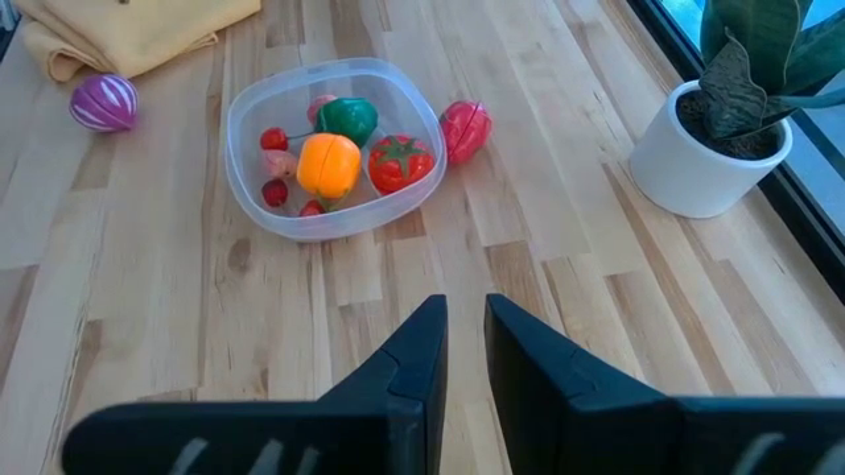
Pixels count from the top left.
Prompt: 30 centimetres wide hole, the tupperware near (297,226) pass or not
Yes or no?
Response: Yes

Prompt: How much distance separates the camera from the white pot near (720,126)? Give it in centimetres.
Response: The depth is 32.9 centimetres.

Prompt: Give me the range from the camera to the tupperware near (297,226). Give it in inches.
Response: About 12.8 inches.

